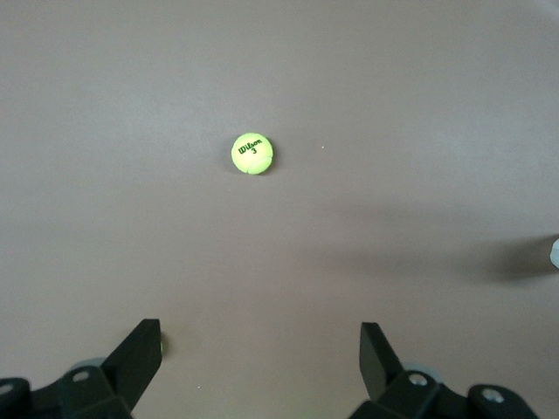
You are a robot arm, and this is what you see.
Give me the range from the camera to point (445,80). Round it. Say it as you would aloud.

fifty-eight centimetres

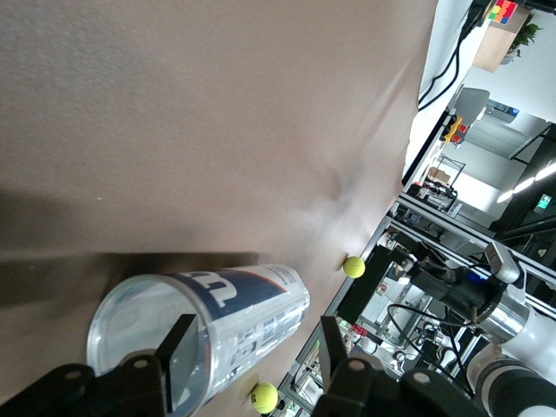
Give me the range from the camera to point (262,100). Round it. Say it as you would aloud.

twenty-two centimetres

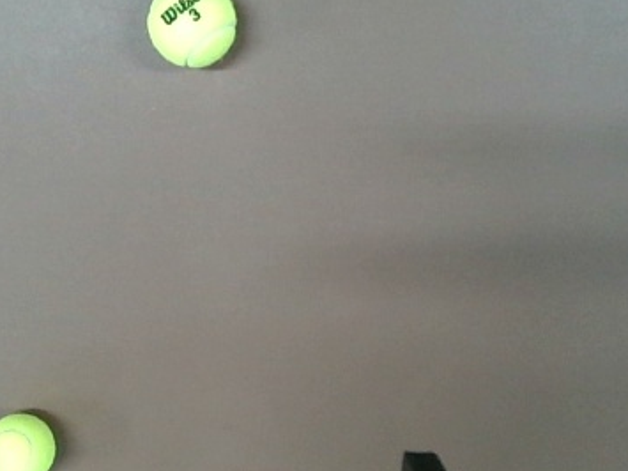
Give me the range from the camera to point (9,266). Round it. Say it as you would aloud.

sixty centimetres

